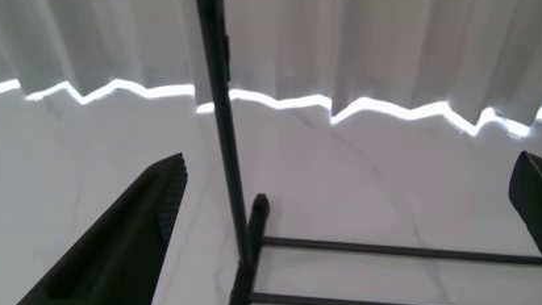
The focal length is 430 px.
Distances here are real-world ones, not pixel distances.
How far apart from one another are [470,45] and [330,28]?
391 millimetres

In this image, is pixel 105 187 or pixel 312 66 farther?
pixel 312 66

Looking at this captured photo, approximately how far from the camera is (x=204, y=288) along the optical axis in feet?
2.858

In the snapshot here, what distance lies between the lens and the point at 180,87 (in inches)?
54.83

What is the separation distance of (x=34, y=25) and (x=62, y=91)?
20.7cm

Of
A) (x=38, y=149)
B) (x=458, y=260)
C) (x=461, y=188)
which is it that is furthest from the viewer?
(x=38, y=149)

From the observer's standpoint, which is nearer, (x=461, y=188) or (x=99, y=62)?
(x=461, y=188)

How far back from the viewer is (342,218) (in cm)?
99.3

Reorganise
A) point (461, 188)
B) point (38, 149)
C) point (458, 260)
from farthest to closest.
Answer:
point (38, 149), point (461, 188), point (458, 260)

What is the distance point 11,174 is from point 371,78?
101.2cm

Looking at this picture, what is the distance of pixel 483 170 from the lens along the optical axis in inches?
43.46

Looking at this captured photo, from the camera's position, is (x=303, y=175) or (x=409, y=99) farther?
(x=409, y=99)

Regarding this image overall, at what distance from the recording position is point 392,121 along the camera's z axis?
4.202ft

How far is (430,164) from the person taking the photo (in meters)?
1.130

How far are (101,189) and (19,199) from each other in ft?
0.627

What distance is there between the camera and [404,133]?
124.0 centimetres

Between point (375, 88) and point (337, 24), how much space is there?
0.243 metres

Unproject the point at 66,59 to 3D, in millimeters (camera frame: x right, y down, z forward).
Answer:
(-606, -276, 1362)

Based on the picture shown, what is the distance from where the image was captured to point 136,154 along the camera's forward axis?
1.203 metres

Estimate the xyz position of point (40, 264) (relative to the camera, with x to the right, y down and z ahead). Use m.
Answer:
(-0.482, 0.239, 0.936)

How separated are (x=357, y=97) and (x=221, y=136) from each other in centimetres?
79.1

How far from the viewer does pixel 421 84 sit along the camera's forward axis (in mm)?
1245

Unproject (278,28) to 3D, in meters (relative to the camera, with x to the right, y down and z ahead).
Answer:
(0.026, -0.347, 1.221)
